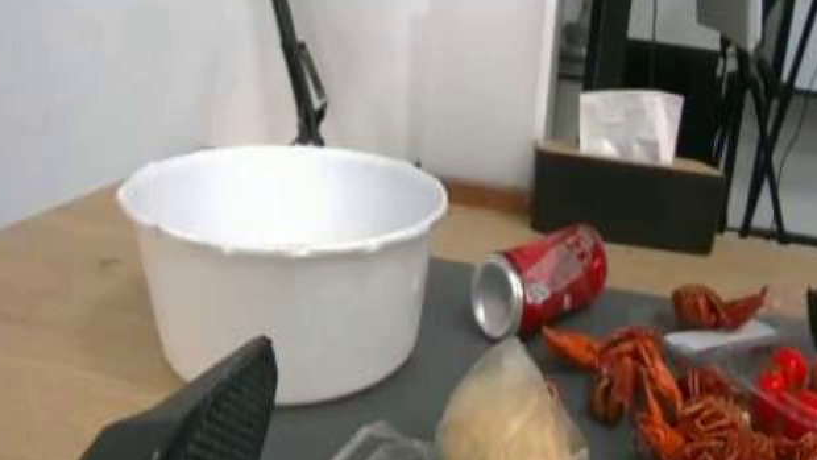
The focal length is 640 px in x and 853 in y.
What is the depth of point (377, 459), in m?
0.393
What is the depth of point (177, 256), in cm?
39.4
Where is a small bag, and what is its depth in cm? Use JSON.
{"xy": [509, 459], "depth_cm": 32.5}
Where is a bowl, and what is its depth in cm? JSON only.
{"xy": [338, 211], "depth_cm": 58.7}
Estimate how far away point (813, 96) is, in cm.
258.9
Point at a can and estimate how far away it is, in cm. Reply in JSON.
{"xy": [531, 284], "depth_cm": 54.1}
